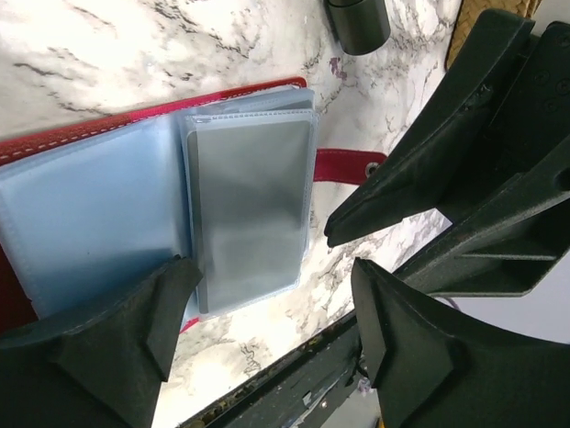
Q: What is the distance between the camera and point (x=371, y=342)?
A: 12.1 centimeters
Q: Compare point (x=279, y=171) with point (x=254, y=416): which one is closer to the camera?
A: point (x=279, y=171)
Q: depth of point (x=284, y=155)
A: 15.5 centimeters
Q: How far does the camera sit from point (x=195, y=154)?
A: 12.9 centimeters
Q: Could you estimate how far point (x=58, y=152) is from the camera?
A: 9.8 centimeters
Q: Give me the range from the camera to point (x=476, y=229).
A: 13.6 centimeters
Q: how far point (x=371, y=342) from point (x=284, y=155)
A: 8.2 centimeters
